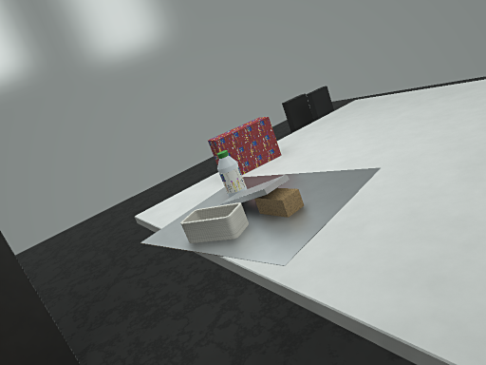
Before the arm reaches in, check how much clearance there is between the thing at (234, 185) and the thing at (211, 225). roughly 6.5 in
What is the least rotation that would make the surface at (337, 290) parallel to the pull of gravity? roughly 90°
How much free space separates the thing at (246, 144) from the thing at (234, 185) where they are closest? roughly 5.2 in
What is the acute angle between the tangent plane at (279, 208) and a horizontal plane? roughly 89°
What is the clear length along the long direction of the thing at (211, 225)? roughly 4.9 in
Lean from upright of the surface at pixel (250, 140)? roughly 0°
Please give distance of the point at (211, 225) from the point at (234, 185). roughly 9.8 in
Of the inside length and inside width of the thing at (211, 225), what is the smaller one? roughly 2.3 in
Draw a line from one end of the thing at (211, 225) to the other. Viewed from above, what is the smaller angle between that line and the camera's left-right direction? roughly 26°
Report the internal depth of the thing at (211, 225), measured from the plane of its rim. roughly 1.8 in
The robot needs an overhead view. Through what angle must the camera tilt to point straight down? roughly 74°
